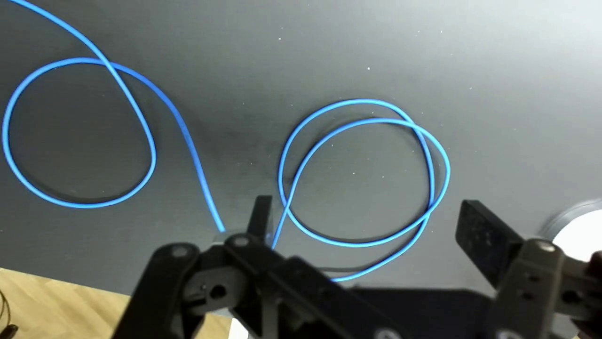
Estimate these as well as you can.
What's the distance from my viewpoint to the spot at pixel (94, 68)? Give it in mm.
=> 443
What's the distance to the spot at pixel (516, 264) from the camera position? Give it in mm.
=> 98
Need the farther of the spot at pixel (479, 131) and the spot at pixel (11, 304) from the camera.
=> spot at pixel (11, 304)
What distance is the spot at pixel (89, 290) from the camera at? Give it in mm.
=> 1631
